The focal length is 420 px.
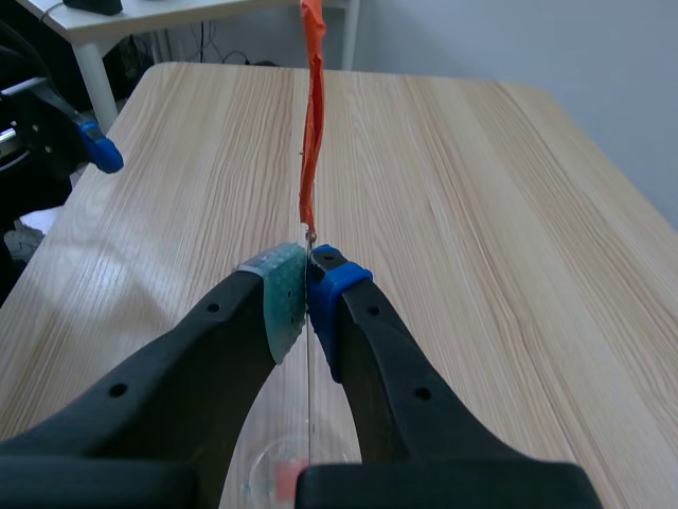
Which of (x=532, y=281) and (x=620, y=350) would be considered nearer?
(x=620, y=350)

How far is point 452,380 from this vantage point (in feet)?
0.948

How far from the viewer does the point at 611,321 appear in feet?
1.102

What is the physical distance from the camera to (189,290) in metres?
0.327

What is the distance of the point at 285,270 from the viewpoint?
0.110 metres

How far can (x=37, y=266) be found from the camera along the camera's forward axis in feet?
1.084

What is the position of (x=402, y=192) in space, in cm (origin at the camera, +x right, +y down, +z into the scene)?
(6.0, -6.3, 44.0)

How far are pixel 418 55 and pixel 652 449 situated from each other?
3.302ft

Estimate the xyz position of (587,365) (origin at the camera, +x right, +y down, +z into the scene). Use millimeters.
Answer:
(180, 84, 305)

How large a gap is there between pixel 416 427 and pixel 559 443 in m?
0.261

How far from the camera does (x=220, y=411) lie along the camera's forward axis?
83 mm

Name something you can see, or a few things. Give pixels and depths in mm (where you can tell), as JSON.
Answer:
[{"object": "tag", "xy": [309, 127]}, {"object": "plate", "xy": [265, 473], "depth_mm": 237}]

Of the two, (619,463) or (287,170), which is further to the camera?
(287,170)

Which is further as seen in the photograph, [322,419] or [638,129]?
[638,129]

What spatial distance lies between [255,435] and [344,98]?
0.470 m

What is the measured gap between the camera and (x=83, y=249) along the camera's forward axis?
348mm

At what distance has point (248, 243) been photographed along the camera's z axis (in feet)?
1.215

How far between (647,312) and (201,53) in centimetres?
139.8
